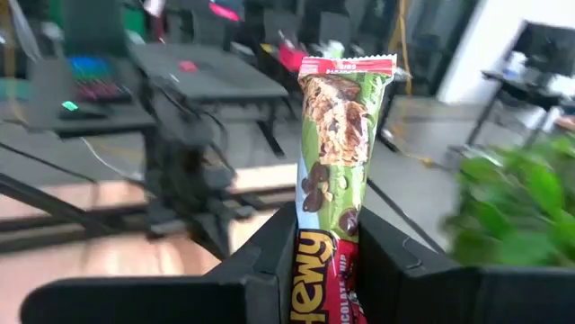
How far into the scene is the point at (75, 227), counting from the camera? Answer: 0.569 meters.
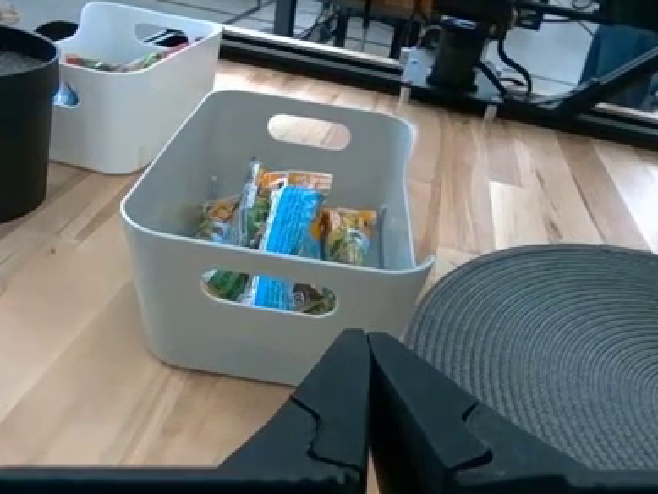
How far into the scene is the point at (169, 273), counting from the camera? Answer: 0.243 meters.
